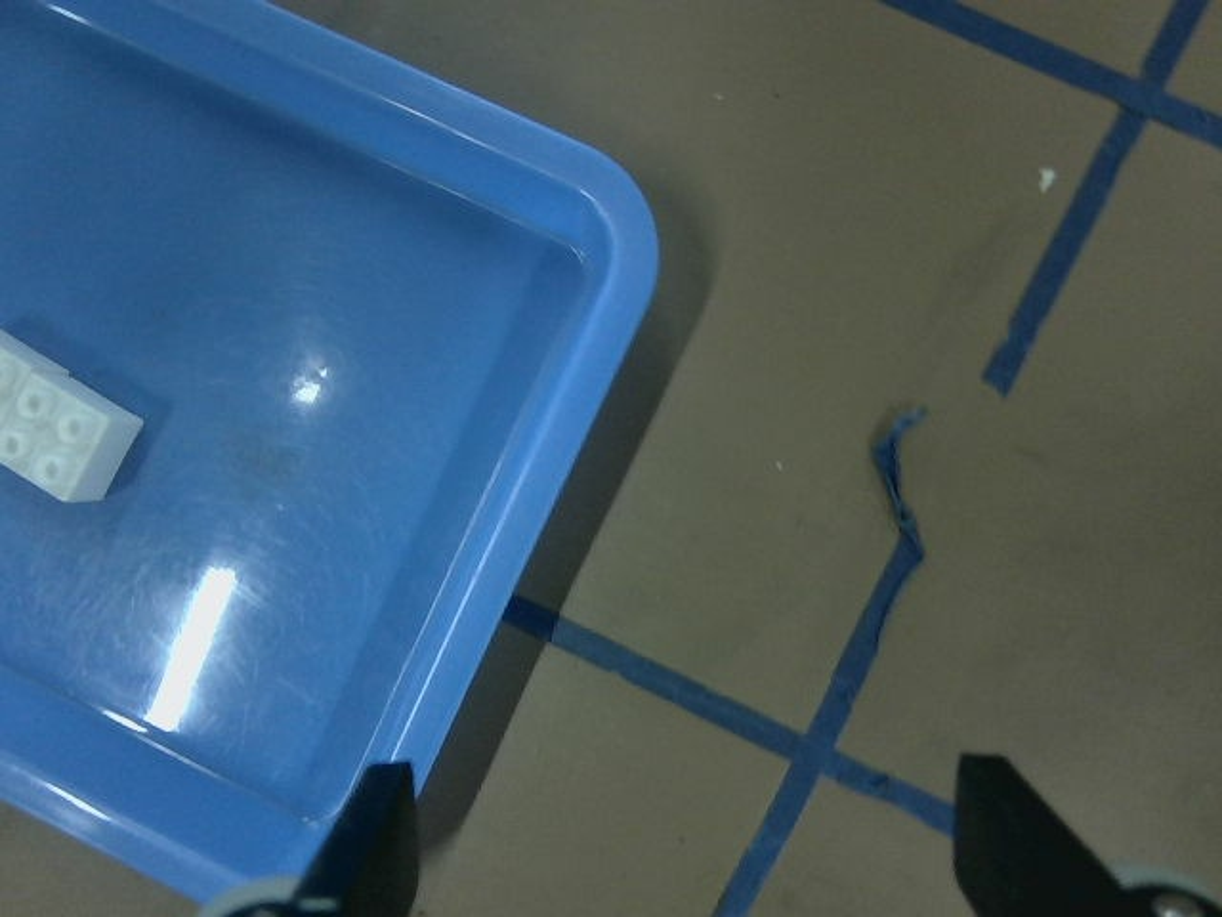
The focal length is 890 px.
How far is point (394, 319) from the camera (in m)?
0.303
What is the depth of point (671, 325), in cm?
29.5
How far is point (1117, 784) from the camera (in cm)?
28.6
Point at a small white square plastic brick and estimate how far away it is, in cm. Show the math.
Location: (65, 438)
Opposite edges: (18, 472), (74, 381)
Size in pixels = √((74 − 18)² + (472 − 381)²) = 107 px
Physical size ≈ 3.5 cm
Distance from the camera = focal length × physical size / size in pixels = 890 × 3.5 / 107 = 29.1 cm
